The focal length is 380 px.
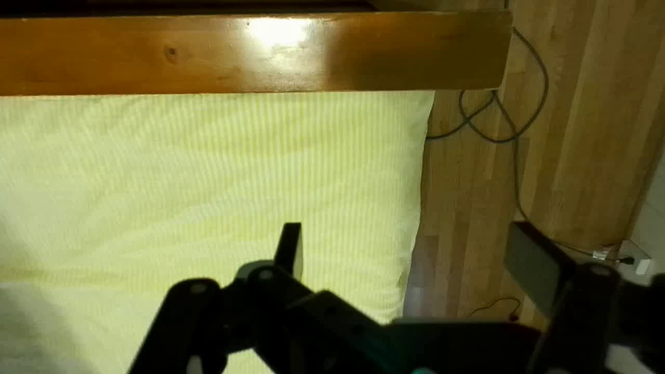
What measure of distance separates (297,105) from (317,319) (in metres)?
0.37

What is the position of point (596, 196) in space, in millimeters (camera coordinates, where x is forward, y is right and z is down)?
(1420, 972, 29)

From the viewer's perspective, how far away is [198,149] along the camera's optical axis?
0.46 metres

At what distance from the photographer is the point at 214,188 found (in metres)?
0.49

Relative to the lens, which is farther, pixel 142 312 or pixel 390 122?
pixel 142 312

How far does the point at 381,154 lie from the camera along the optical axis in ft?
1.54

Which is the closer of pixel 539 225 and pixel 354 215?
pixel 354 215

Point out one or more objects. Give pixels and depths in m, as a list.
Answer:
- wooden floor [586, 129]: 1.295 m

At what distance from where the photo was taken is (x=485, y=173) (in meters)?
1.37

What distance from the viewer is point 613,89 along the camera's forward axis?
122.8 centimetres

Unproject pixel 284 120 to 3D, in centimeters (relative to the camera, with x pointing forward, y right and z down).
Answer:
(44.3, -5.8, -8.0)

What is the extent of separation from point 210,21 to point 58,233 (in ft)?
1.39

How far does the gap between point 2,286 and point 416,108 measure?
68.3cm

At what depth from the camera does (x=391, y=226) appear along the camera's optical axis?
53.3 cm

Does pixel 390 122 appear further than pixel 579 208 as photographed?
No

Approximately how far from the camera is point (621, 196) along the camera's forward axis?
4.648 feet

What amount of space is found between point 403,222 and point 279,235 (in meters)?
0.18

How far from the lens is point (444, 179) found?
1388mm
